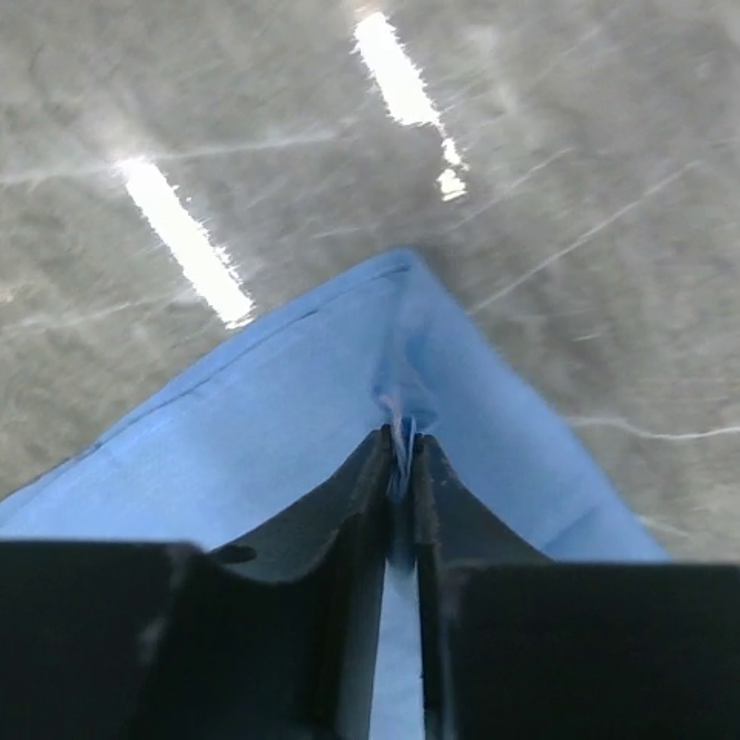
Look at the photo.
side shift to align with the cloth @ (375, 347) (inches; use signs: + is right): -0.4
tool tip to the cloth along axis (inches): 1.3
